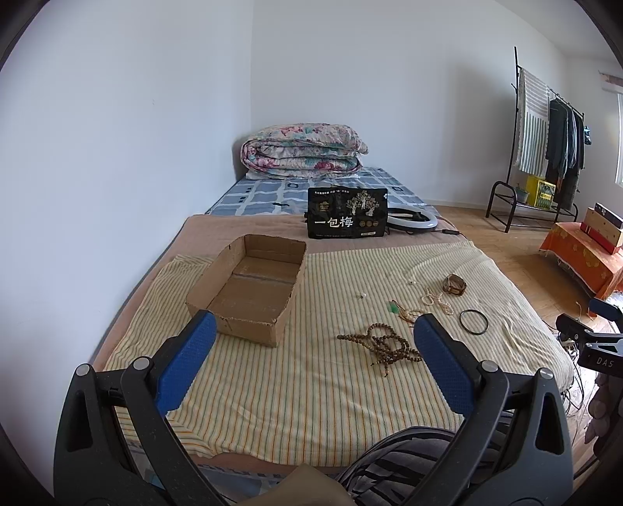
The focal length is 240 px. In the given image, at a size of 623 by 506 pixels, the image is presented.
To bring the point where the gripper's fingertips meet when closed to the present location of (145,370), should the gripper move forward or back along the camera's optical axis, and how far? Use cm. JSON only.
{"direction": "back", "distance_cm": 7.0}

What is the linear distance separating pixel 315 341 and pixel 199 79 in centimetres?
99.1

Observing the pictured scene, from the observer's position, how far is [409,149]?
176.8cm

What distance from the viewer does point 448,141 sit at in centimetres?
171.9

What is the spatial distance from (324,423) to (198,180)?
908mm

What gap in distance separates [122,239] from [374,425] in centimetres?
61.2

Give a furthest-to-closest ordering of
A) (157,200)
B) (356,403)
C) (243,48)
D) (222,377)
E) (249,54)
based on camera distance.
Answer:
(249,54), (243,48), (157,200), (222,377), (356,403)

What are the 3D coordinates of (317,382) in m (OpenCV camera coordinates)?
(0.008, 0.200, 0.311)

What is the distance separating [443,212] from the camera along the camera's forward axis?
1.858 meters

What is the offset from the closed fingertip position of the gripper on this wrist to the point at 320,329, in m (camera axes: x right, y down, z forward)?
(0.015, 0.111, 0.269)

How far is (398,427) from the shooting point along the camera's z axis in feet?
0.772

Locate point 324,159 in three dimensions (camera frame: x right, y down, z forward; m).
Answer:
(0.076, -0.512, 1.355)

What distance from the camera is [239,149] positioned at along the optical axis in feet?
4.594

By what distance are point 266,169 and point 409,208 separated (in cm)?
83.4

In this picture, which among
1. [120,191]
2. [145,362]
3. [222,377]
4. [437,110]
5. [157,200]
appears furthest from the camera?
[437,110]

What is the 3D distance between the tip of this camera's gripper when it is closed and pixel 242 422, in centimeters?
24.8

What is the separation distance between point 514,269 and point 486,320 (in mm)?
1136

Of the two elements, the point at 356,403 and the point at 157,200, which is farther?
the point at 157,200

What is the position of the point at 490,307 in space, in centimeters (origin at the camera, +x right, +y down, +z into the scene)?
(40.4, 13.9, 42.0)

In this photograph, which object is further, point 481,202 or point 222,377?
point 481,202

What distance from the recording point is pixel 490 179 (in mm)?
1852

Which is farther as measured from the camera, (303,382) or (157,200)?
(157,200)

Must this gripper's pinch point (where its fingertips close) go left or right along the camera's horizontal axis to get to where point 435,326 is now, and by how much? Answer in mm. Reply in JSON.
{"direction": "right", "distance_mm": 53}

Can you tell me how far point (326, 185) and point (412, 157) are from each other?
3.418ft

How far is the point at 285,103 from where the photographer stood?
157.7cm

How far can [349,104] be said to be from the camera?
1.595m

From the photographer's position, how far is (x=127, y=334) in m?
0.340
